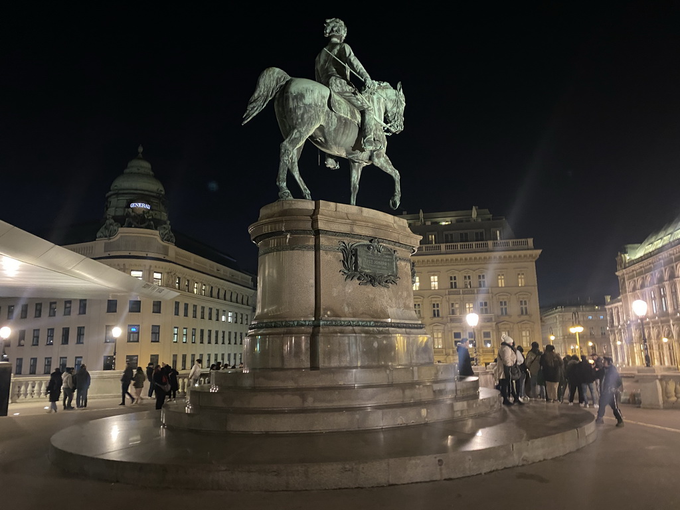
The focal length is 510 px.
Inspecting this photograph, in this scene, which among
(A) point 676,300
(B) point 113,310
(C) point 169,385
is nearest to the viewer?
(C) point 169,385

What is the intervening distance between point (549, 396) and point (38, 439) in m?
13.0

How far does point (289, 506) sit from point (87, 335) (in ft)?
190

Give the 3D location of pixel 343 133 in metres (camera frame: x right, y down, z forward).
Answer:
(0.08, -2.79, 11.75)

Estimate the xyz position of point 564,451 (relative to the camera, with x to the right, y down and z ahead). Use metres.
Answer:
(3.21, 2.81, 7.31)

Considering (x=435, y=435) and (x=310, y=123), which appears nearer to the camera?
(x=435, y=435)

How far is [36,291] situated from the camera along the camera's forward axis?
2722 cm

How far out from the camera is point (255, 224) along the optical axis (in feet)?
34.7

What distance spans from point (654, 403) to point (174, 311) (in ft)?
185

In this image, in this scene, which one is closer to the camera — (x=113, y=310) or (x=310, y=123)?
(x=310, y=123)

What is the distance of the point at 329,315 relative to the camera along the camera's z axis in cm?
980

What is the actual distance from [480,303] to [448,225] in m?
12.4

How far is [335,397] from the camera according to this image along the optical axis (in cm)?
830

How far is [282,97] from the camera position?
11.1 metres

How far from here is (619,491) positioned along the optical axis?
5629mm

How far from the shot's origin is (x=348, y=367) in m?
9.34

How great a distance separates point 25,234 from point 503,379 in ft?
45.0

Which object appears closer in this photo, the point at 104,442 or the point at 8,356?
the point at 104,442

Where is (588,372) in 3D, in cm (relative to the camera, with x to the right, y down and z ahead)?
(659, 312, 1357)

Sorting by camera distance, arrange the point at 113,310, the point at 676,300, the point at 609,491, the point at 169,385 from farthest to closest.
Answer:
1. the point at 676,300
2. the point at 113,310
3. the point at 169,385
4. the point at 609,491

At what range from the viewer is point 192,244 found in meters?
75.6

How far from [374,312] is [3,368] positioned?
1396 centimetres

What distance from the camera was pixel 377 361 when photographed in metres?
9.71
